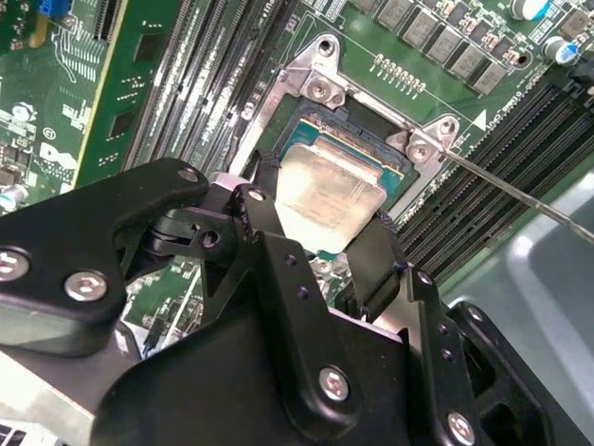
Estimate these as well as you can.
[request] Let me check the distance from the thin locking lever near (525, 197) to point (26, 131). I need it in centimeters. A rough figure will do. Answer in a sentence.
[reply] The Euclidean distance from the thin locking lever near (525, 197) to point (26, 131) measures 19 cm.
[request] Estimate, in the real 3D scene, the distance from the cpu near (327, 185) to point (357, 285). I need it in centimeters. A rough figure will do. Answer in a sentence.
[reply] In the real scene, the cpu near (327, 185) and point (357, 285) are separated by 4 cm, point to point.
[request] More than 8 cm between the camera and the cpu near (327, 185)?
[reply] Yes
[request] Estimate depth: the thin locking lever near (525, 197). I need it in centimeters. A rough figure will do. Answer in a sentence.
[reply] From the lens, the thin locking lever near (525, 197) is about 11 cm away.
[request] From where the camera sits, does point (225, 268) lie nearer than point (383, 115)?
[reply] Yes
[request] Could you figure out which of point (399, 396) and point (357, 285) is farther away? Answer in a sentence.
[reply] Comparing point (399, 396) with point (357, 285), the object at greater depth is point (357, 285).
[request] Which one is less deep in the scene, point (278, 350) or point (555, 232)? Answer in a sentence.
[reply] Comparing point (278, 350) with point (555, 232), the nearer to the camera is point (278, 350).
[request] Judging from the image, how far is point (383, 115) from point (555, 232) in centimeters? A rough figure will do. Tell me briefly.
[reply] The 3D distance between point (383, 115) and point (555, 232) comes to 10 cm.
